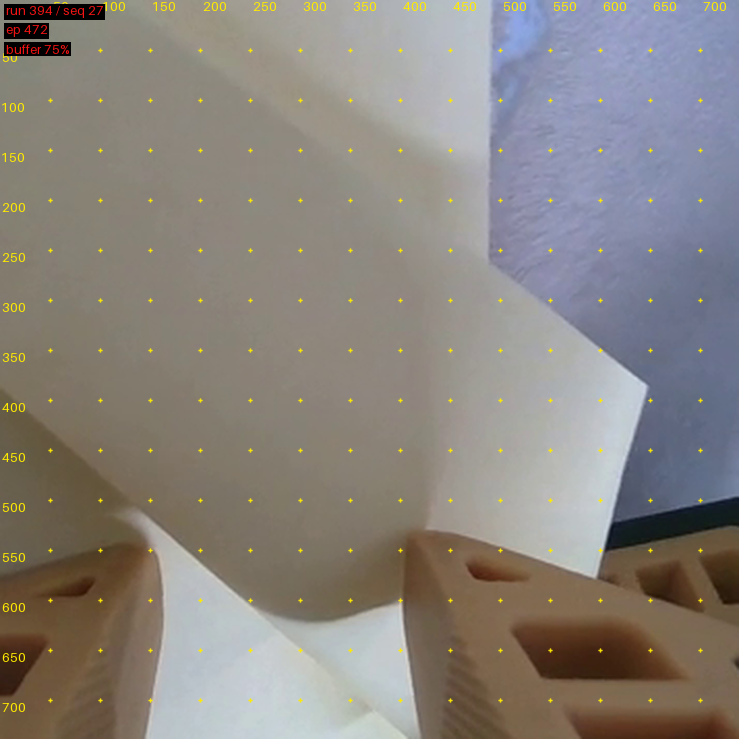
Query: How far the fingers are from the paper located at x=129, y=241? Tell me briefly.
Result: 0.046 meters.
